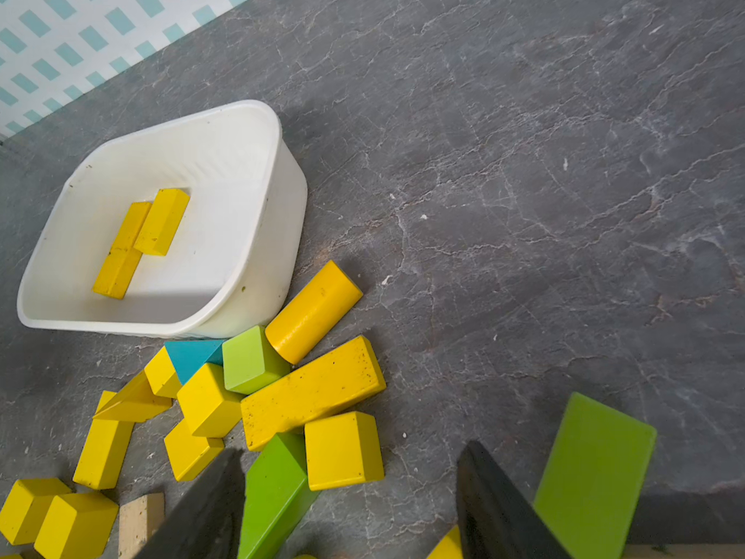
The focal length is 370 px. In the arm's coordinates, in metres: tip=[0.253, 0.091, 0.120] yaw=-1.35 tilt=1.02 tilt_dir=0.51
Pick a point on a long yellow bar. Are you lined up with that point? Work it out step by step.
Long yellow bar: pixel (338, 379)
Spot straight below the gripper: (439, 477)
Error right in the image ≈ -0.050 m
Error up in the image ≈ 0.046 m
Image right, in the arm's axes = (cos(yaw), sin(yaw)) = (cos(-1.35), sin(-1.35)) = (0.219, -0.976)
Image up, in the arm's axes = (-sin(yaw), cos(yaw)) = (0.976, 0.219)
Move = error right * image right + error up * image up = -0.050 * (0.219, -0.976) + 0.046 * (0.976, 0.219) = (0.034, 0.059) m
Target = tip + move = (0.253, 0.091) + (0.034, 0.059) = (0.287, 0.150) m
Distance to move = sqrt(0.034^2 + 0.059^2) = 0.068 m
Lined up (within 0.02 m)? 0.068 >= 0.02, so no
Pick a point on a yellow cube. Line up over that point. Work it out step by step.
Yellow cube: pixel (80, 515)
Spot straight below the gripper: (439, 477)
Error right in the image ≈ -0.230 m
Error up in the image ≈ -0.022 m
Image right, in the arm's axes = (cos(yaw), sin(yaw)) = (cos(-1.35), sin(-1.35)) = (0.219, -0.976)
Image up, in the arm's axes = (-sin(yaw), cos(yaw)) = (0.976, 0.219)
Move = error right * image right + error up * image up = -0.230 * (0.219, -0.976) + (-0.022) * (0.976, 0.219) = (-0.072, 0.220) m
Target = tip + move = (0.253, 0.091) + (-0.072, 0.220) = (0.181, 0.311) m
Distance to move = sqrt((-0.072)^2 + 0.220^2) = 0.231 m
Lined up already (within 0.02 m)? 0.231 >= 0.02, so no
